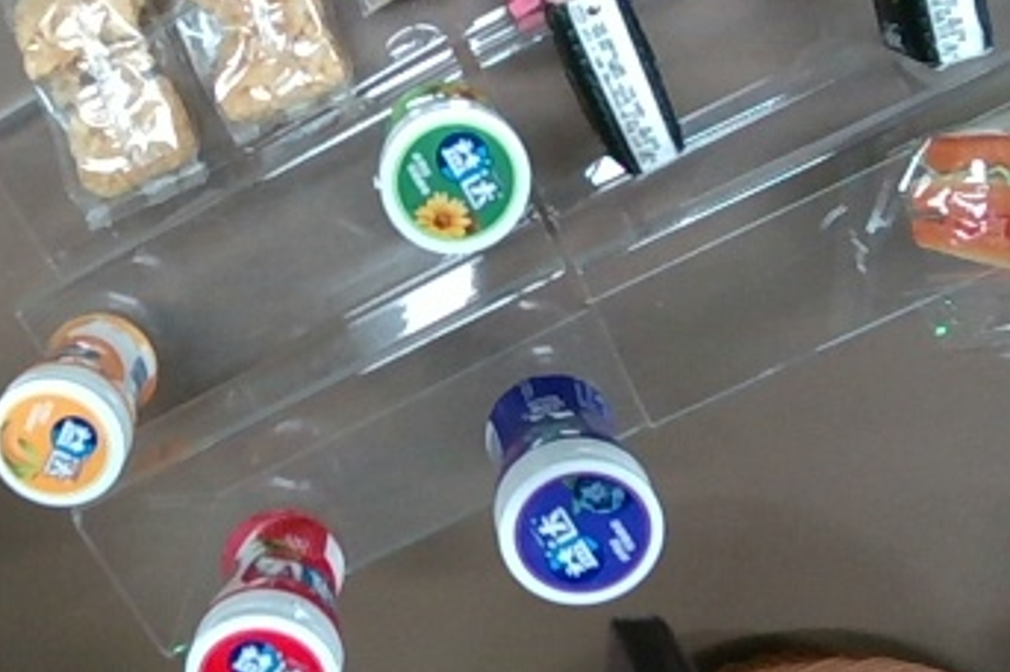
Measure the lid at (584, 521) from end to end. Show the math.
Actual span ≈ 5.5 cm
Edge pixels: (496, 521), (664, 521)
Span in pixels = 664 - 496 = 168 px
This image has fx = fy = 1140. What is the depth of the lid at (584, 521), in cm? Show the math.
Depth = focal length · actual span / span in pixels = 1140 · 5.5 / 168 = 37.3 cm
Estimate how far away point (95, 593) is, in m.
0.650
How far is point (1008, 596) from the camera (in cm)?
63.0
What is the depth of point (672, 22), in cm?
56.0
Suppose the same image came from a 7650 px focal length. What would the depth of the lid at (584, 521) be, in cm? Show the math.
Depth = focal length · actual span / span in pixels = 7650 · 5.5 / 168 = 250.4 cm
